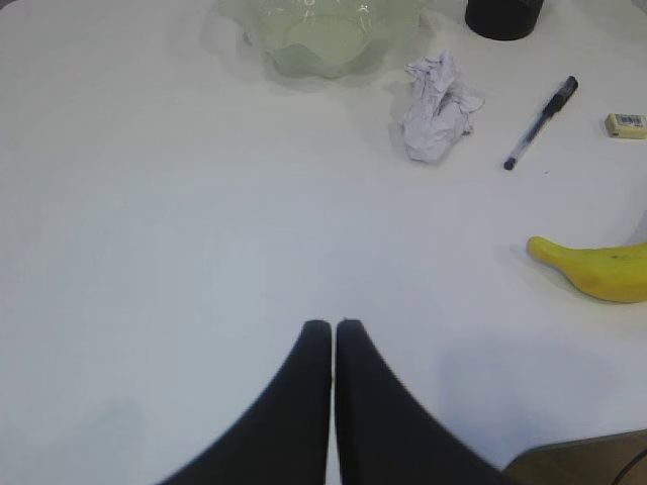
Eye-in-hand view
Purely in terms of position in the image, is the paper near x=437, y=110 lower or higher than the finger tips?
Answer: Higher
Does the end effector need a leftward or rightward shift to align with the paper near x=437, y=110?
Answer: Right
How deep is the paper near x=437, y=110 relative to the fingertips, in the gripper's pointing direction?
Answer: 36.7 cm
